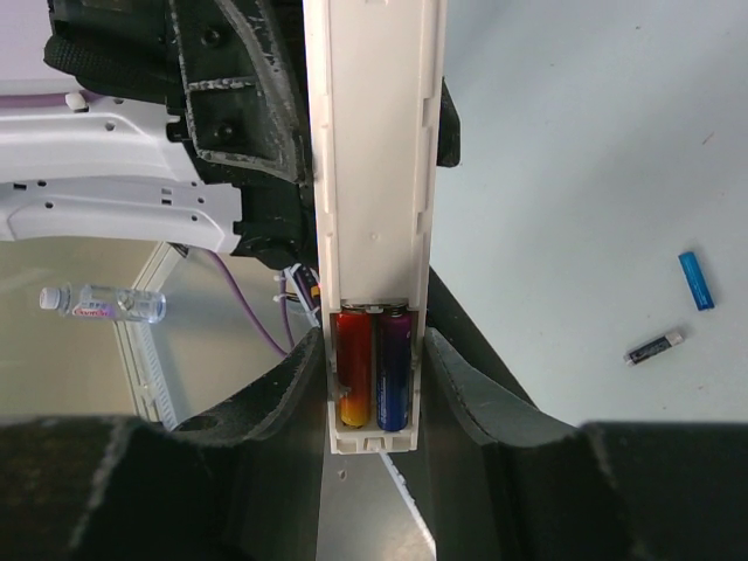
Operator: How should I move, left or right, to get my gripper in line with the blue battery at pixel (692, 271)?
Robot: right
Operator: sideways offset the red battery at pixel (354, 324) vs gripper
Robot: 0.6 cm left
